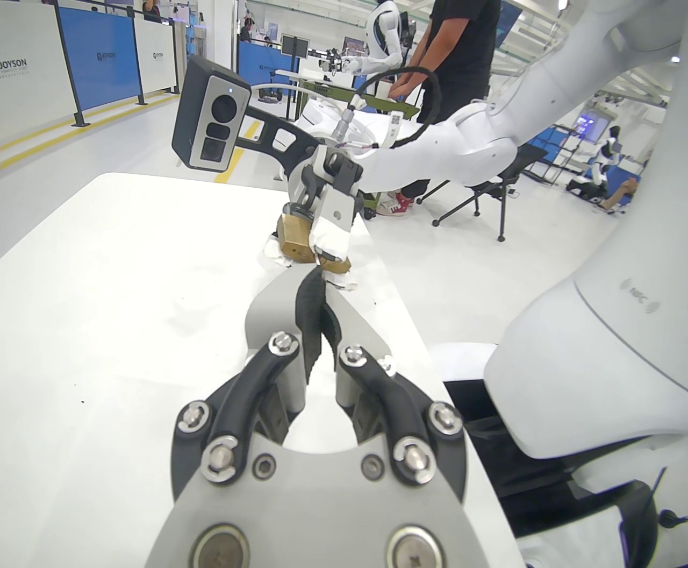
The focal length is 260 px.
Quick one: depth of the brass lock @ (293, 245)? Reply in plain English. In this image, the depth of the brass lock @ (293, 245) is roughly 14.1 cm.
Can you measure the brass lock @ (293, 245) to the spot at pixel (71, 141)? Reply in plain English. The 3D distance between the brass lock @ (293, 245) and the spot at pixel (71, 141) comes to 314.8 cm.
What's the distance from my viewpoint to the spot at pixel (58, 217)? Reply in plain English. The spot at pixel (58, 217) has a depth from the camera of 39.7 cm.
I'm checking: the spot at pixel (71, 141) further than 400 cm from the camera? no
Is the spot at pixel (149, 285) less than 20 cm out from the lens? no
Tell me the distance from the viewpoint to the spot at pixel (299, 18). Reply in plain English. From the lens, the spot at pixel (299, 18) is about 423.5 cm away.
